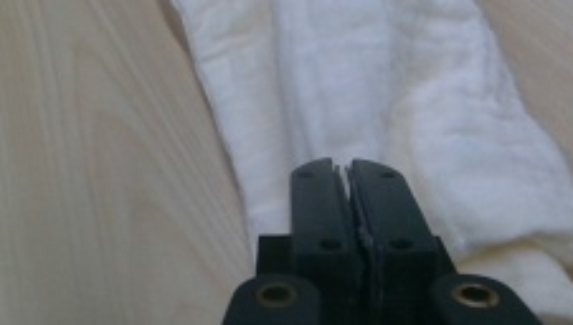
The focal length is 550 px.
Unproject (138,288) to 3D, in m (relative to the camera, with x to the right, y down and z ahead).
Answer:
(-0.039, 0.034, 0.147)

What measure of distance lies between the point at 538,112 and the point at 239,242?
8.9cm

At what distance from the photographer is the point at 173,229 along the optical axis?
0.510 ft

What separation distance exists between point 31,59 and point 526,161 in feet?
0.618

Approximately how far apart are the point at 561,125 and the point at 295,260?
0.104 metres

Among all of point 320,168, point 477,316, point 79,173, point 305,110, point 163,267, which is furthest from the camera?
point 79,173

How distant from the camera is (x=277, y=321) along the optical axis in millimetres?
64

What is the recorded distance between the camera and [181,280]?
145 mm

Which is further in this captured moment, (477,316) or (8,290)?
(8,290)

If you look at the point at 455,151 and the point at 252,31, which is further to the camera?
the point at 252,31

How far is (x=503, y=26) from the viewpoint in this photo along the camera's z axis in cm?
17.3

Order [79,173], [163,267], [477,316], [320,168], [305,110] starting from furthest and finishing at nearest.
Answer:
[79,173], [163,267], [305,110], [320,168], [477,316]

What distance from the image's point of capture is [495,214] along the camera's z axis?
9.6 cm

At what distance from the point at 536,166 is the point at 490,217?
0.054ft

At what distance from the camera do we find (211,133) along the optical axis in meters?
0.173

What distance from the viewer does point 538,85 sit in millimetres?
157

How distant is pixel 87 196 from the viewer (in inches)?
6.68

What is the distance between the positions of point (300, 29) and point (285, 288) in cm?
8.9

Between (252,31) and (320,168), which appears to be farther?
(252,31)

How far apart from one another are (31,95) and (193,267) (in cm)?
10.4

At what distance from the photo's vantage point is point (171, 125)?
0.179m

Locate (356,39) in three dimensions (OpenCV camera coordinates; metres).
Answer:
(0.017, -0.030, 0.136)

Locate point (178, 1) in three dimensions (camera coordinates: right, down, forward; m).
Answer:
(-0.039, -0.058, 0.199)
